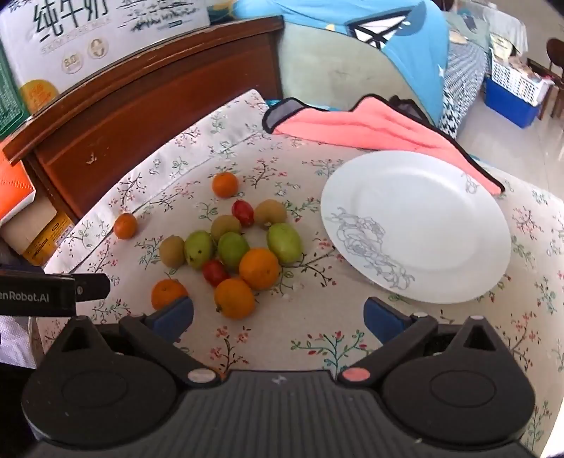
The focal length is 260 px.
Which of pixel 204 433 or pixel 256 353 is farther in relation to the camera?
pixel 256 353

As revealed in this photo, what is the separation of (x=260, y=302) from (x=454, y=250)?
179mm

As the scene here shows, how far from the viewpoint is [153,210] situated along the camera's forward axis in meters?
0.300

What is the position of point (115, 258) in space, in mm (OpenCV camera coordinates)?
(-185, 25, 257)

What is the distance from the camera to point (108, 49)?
0.738 ft

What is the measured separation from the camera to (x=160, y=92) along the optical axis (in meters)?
0.300

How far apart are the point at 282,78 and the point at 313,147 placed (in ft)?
0.787

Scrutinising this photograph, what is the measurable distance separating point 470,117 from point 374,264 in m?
1.417

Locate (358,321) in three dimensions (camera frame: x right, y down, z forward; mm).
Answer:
(59, 62, 180)

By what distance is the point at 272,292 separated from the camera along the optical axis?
20.8 cm

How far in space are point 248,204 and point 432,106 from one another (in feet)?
1.057

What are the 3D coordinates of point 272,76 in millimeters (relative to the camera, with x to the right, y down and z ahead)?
(-10, -313, 444)

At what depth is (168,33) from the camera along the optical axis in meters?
0.290

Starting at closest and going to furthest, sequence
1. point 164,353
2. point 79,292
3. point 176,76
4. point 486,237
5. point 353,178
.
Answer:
point 164,353, point 79,292, point 486,237, point 353,178, point 176,76

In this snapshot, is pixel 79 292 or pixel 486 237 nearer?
pixel 79 292

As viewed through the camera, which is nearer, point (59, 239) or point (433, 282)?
point (433, 282)

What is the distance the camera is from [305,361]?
0.553ft

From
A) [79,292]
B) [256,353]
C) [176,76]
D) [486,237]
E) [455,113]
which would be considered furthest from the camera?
[455,113]

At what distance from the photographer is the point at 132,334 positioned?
70 mm

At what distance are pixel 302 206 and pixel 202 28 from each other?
377 mm

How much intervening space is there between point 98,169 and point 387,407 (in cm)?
38.0

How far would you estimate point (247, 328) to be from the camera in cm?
19.0

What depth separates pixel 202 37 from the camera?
28.2 cm
